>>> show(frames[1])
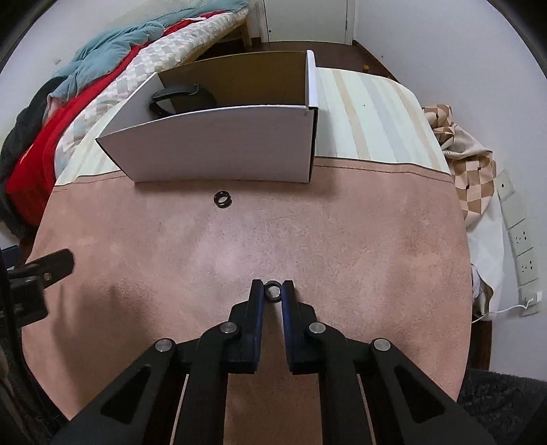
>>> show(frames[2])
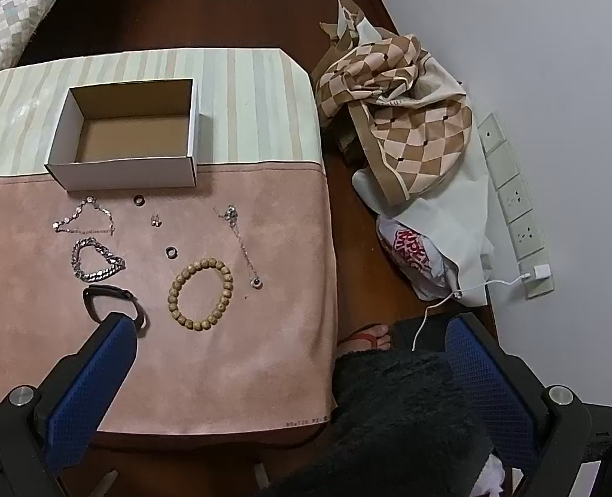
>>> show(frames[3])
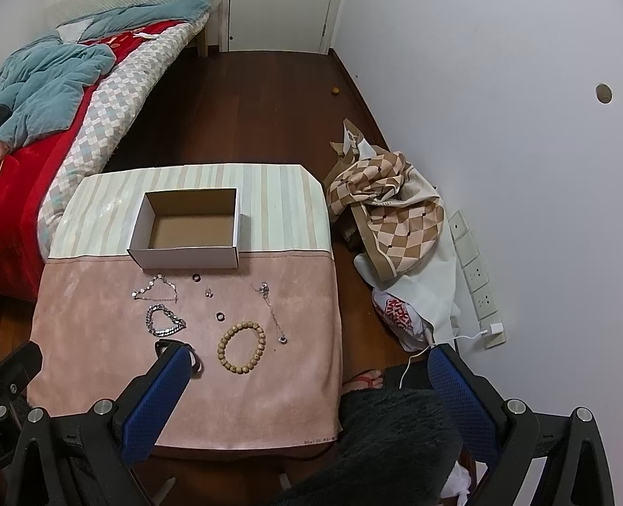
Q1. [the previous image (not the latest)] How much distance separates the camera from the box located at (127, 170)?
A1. 370 millimetres

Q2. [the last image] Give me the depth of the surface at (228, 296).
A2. 428 millimetres

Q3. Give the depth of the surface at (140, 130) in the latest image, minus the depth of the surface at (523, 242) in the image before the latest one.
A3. 491 millimetres

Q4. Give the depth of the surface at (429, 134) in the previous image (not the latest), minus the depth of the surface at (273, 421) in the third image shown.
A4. 446 millimetres

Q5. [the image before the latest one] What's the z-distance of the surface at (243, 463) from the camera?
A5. 709 millimetres

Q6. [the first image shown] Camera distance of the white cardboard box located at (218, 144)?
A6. 128 millimetres

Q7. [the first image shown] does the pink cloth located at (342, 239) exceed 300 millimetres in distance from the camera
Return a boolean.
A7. false

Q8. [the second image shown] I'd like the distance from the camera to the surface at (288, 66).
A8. 501 millimetres

